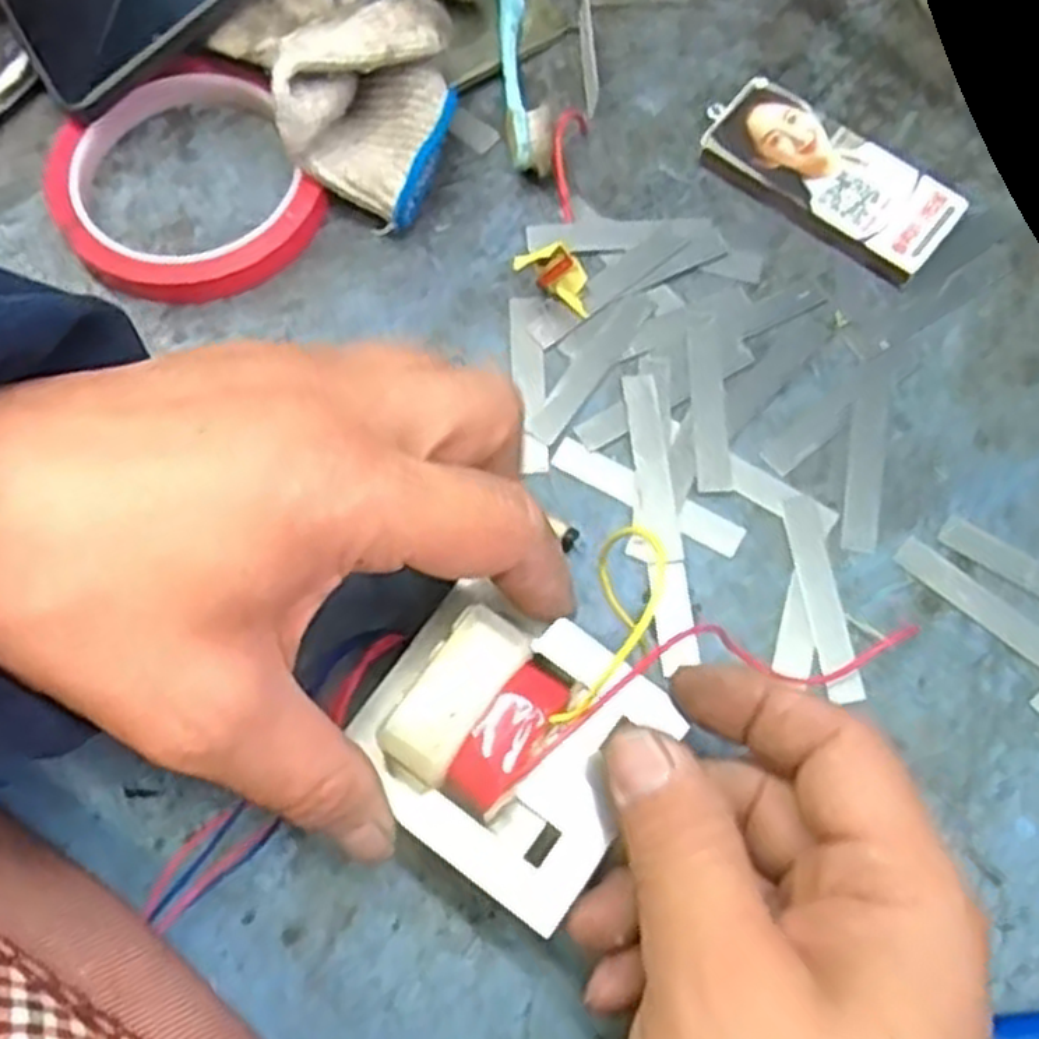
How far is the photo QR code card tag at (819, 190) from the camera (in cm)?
36.4
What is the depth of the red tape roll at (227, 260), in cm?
36.5
